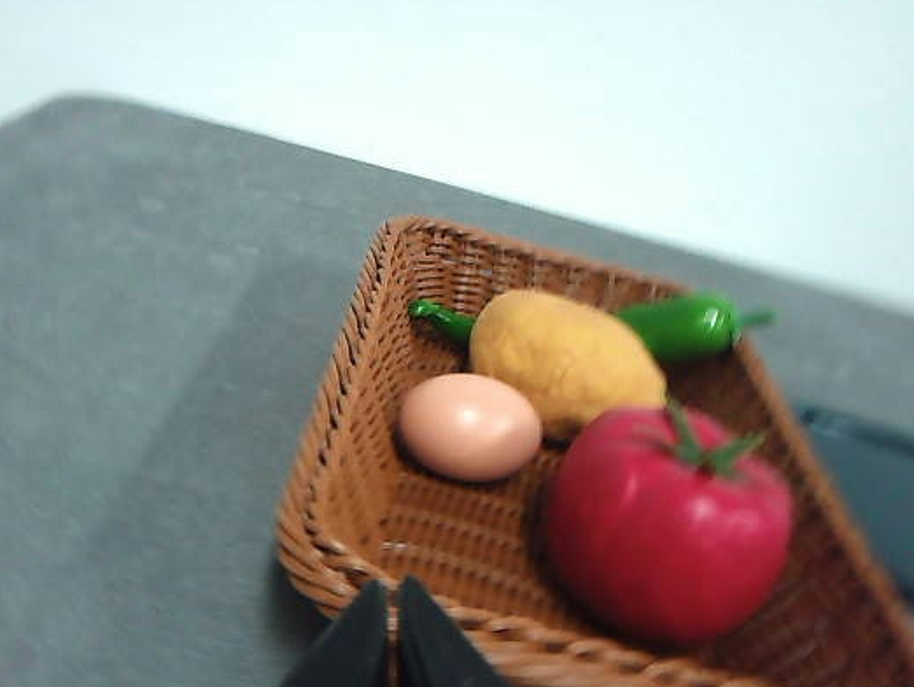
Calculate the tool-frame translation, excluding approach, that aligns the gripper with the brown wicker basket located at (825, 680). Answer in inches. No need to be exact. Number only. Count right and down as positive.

[5, 4]

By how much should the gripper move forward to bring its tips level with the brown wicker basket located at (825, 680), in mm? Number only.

100

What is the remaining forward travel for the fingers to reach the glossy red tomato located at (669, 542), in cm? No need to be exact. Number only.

11

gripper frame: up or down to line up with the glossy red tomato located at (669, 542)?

down

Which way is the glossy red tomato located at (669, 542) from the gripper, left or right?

right

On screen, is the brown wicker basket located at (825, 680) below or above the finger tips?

below

